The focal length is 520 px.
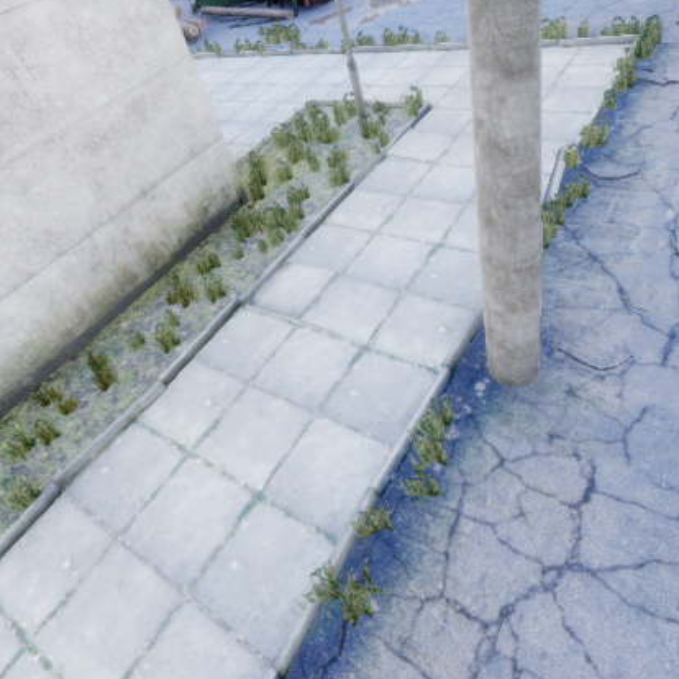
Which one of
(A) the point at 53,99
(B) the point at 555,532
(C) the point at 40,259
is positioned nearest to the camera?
(B) the point at 555,532

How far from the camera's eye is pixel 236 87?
1365 cm

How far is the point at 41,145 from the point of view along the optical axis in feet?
19.9

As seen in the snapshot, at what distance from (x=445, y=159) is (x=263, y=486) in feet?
20.1

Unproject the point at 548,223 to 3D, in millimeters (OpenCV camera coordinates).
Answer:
(2564, -1453, 6379)

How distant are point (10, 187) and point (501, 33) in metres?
5.71

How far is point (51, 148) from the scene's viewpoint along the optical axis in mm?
6173

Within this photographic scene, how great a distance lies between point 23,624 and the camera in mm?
4922

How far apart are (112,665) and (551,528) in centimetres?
369

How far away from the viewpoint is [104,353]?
6.95m

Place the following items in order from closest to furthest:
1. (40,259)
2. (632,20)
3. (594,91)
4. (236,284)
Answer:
(40,259)
(236,284)
(594,91)
(632,20)

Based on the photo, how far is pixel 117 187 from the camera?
7048 millimetres

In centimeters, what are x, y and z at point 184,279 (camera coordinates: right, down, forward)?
(-239, -96, 796)

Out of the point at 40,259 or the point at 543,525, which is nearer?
the point at 543,525

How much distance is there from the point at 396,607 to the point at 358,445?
143 cm

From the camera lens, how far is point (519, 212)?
390 cm

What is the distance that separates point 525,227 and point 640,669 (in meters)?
3.06

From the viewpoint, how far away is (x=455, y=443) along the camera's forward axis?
513cm

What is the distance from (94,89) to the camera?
6350 mm

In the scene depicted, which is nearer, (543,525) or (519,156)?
(519,156)

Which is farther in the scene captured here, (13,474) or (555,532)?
(13,474)

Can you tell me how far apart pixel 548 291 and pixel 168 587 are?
16.2ft

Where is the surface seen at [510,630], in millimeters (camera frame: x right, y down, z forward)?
(1220, 2045, 4073)
